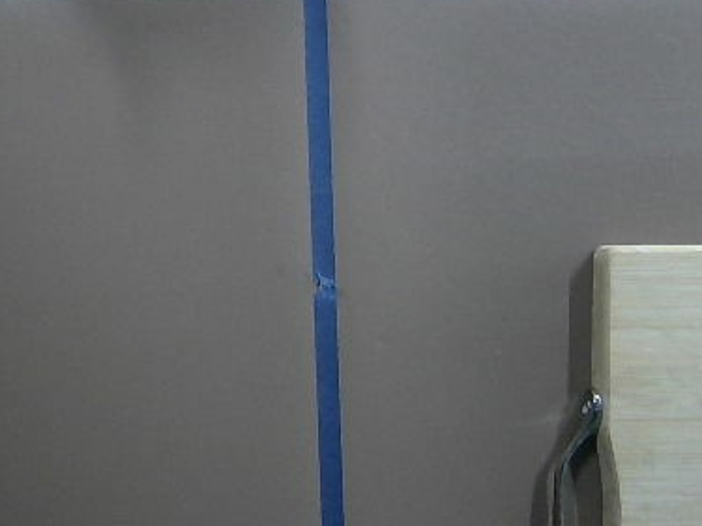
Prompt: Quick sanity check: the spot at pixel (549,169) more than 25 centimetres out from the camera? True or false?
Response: true

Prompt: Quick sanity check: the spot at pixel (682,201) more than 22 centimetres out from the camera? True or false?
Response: true

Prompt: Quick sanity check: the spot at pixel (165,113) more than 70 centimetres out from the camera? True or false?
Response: false

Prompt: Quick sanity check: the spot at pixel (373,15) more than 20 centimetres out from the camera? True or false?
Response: true

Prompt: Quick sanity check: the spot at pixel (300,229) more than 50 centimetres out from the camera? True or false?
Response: false

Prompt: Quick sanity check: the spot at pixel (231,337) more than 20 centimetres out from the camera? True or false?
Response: true

